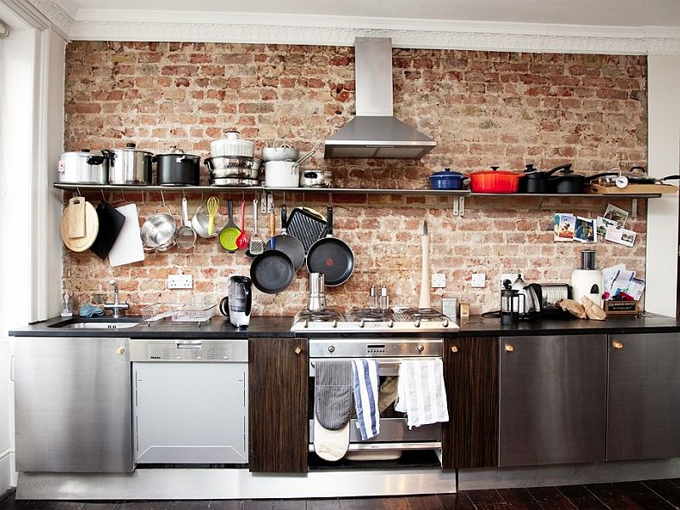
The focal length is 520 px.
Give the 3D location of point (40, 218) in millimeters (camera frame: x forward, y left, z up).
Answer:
(3151, 1816, 219)

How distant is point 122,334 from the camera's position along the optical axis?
2864mm

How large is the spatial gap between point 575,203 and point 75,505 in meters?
3.67

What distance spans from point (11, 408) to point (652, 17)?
474cm

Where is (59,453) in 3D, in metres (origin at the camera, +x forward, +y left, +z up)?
(2.86, 1.55, -1.09)

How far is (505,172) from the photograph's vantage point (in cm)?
335

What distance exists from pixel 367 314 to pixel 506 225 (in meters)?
1.21

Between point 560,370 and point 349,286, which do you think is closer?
point 560,370

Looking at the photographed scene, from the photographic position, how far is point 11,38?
3072mm

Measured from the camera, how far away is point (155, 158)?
3287mm

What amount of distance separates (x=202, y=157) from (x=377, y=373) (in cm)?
184

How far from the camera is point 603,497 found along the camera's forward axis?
294cm

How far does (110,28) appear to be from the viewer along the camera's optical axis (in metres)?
3.42

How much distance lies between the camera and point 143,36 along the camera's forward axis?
136 inches

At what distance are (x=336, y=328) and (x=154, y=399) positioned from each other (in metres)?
1.08

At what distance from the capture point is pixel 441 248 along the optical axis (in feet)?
11.8

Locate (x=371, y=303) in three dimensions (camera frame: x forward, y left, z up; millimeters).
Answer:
(3499, -216, -325)

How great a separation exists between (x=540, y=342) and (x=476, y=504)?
97 centimetres

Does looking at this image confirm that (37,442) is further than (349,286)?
No

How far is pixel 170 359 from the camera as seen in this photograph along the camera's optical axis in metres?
2.87
